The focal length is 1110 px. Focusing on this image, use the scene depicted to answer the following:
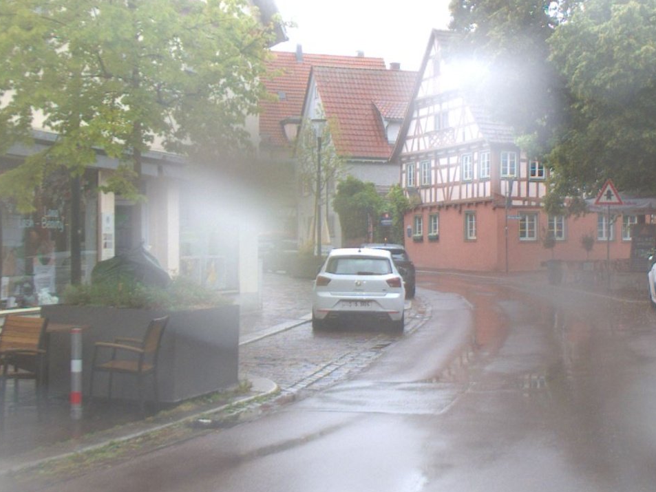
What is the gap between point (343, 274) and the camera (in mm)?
20039

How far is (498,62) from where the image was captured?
27932 mm

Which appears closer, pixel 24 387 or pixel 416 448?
pixel 416 448

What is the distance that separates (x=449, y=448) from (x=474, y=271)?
125ft

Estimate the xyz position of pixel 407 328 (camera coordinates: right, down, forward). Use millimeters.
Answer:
(1468, 1444, 20317)

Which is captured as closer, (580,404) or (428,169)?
(580,404)

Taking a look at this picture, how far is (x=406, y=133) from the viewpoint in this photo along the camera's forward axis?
5564cm

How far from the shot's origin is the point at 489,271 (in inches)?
1815

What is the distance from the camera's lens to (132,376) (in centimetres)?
1079

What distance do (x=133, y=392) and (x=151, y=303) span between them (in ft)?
3.35

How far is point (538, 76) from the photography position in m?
32.0

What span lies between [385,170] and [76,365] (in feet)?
181

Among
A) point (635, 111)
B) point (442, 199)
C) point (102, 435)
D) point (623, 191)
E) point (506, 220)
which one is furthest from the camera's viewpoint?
point (442, 199)

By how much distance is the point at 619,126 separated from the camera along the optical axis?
973 inches

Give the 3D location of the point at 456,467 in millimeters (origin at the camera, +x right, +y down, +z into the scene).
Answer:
(903, 1478, 7753)

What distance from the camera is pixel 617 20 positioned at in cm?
2364

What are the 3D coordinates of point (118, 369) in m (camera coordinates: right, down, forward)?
(-1.89, 1.06, 10.14)

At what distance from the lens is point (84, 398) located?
1001 centimetres

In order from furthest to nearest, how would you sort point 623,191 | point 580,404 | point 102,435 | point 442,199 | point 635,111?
point 442,199, point 623,191, point 635,111, point 580,404, point 102,435

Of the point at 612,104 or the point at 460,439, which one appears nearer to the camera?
the point at 460,439

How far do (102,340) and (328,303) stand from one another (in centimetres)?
1011

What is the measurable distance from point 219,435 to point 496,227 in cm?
4033

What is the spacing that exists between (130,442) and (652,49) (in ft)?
55.8
